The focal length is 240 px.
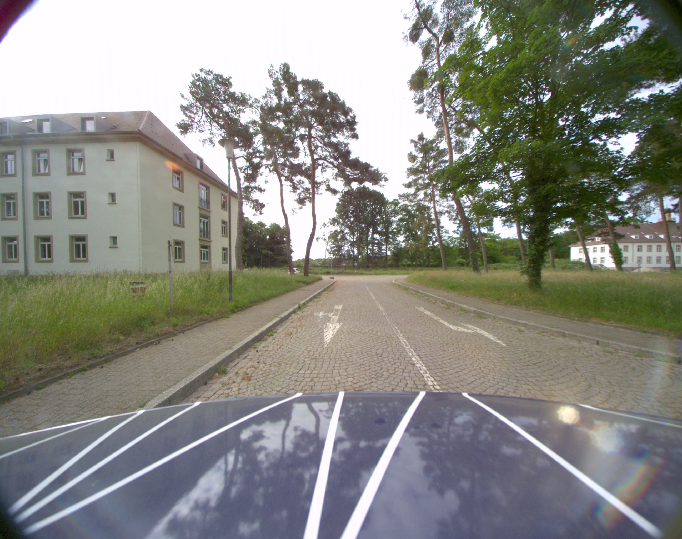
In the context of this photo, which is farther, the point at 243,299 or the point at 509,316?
the point at 243,299

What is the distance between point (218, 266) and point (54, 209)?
13871mm

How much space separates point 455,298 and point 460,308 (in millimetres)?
2789

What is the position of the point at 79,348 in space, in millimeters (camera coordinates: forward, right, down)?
(3896, -4277, 1236)

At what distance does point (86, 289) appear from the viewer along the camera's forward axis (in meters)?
5.14

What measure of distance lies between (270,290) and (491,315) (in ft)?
32.1

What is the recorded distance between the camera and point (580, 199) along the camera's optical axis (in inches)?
325

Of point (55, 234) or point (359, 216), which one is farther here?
point (359, 216)

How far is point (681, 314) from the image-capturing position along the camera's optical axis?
585 cm

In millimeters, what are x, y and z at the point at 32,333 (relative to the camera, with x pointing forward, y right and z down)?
(3502, -4529, 894)

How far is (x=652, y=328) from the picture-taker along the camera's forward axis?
17.2 feet

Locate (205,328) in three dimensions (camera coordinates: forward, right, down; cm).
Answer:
(602, -344, 141)

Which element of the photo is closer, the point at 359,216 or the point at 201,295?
the point at 201,295

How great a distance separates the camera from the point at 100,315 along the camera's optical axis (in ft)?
15.1

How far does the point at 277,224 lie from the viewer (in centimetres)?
7702

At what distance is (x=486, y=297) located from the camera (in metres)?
10.3

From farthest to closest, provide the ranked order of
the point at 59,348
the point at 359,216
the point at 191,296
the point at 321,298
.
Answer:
the point at 359,216, the point at 321,298, the point at 191,296, the point at 59,348

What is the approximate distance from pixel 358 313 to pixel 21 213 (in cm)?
2978

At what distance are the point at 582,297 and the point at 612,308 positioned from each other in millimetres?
1159

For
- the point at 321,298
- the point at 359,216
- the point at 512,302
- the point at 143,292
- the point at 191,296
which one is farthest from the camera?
the point at 359,216

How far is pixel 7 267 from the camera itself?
19.8 meters

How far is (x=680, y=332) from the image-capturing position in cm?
480

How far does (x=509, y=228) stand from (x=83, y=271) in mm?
30022
